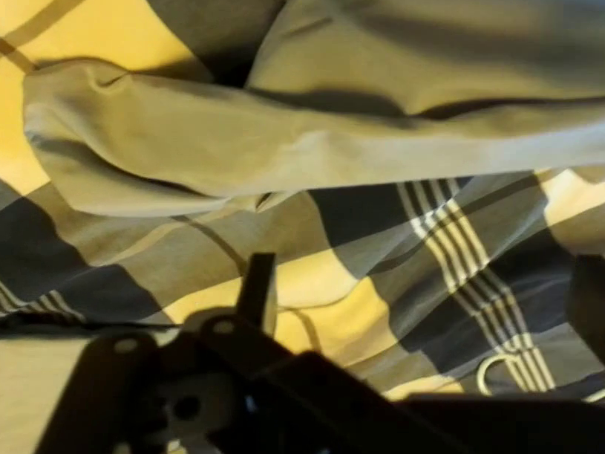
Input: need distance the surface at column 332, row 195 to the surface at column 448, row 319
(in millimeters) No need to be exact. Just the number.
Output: 170
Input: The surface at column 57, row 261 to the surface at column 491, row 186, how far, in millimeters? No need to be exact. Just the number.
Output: 319
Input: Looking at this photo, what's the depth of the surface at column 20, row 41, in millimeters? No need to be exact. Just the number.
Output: 285
